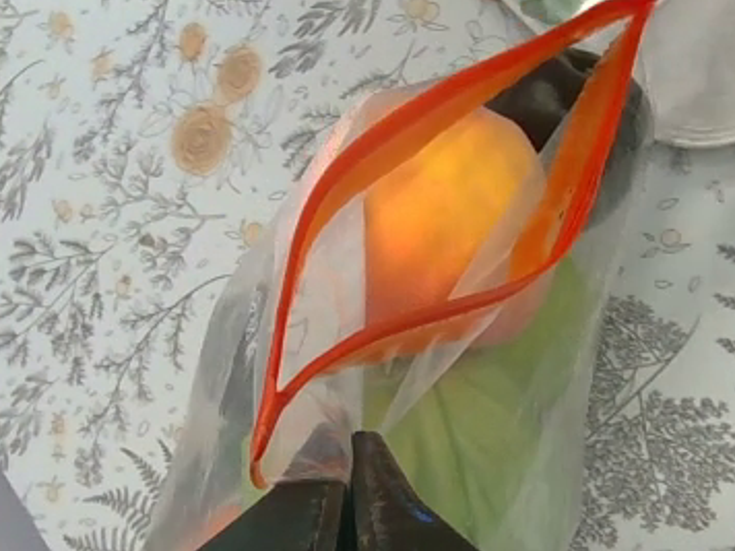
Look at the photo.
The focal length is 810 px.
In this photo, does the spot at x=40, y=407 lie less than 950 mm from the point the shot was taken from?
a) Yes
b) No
a)
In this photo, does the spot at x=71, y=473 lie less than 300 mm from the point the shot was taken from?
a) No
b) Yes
a)
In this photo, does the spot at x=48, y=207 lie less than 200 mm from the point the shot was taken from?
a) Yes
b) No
b)
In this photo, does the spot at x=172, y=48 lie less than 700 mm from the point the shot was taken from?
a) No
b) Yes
b)
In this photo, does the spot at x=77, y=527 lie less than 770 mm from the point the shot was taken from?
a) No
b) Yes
b)
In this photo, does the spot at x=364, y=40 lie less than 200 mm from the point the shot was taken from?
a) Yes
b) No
b)
